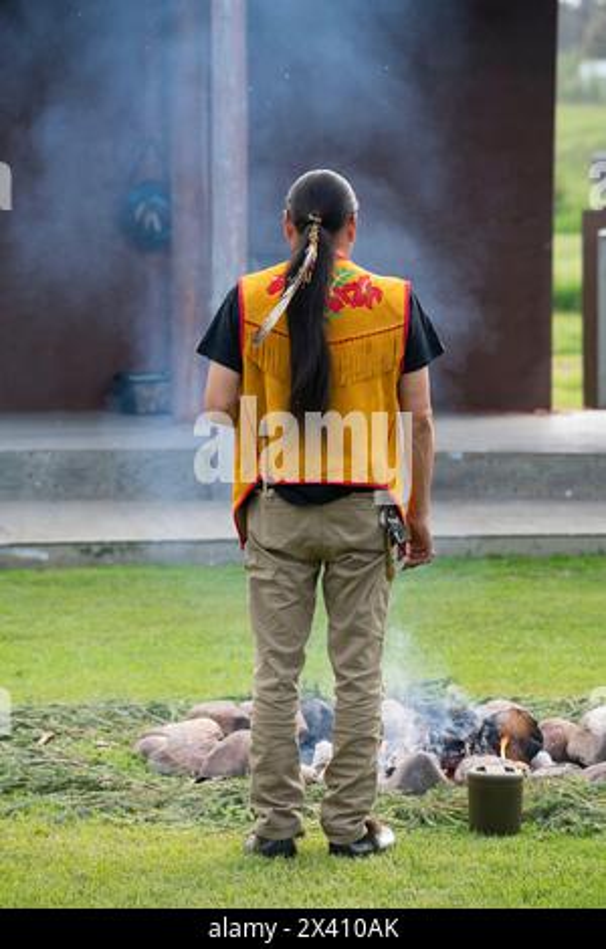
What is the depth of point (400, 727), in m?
12.25
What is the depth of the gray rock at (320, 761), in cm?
1189.1
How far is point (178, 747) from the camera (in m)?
12.01
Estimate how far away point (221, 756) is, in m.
11.71
